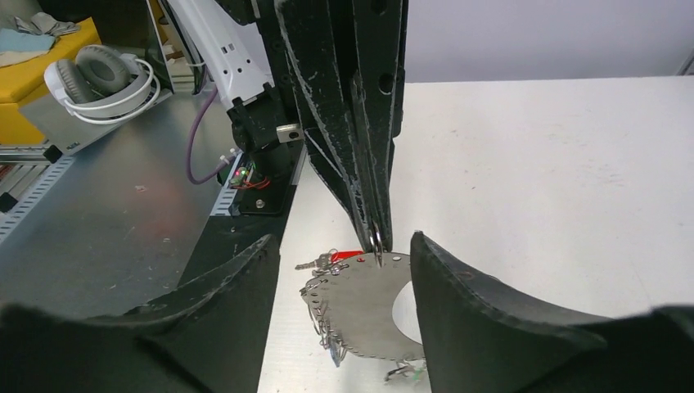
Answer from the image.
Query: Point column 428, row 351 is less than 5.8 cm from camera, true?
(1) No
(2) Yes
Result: (1) No
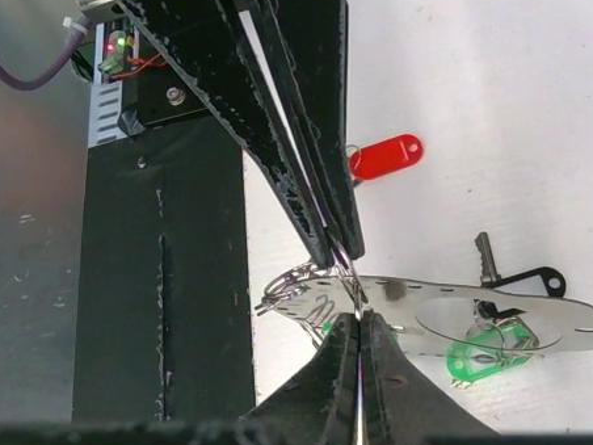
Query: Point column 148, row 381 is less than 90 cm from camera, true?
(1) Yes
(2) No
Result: (1) Yes
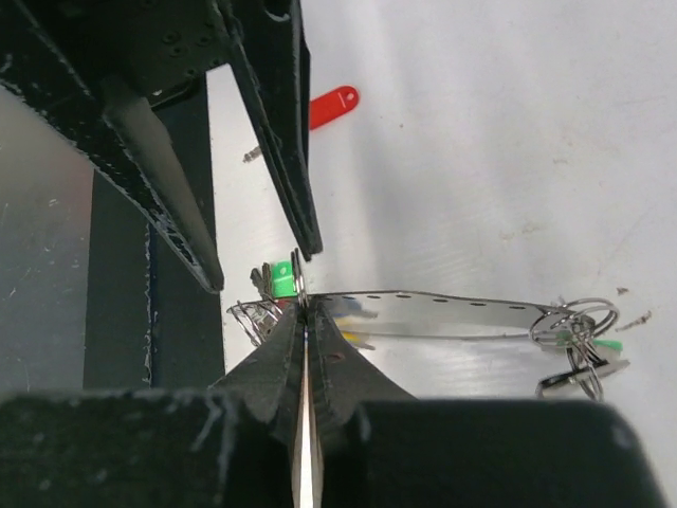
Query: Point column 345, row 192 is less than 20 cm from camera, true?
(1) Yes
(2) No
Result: (2) No
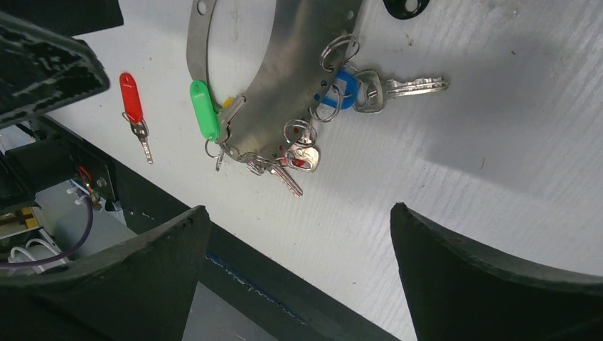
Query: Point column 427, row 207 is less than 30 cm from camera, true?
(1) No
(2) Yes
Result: (2) Yes
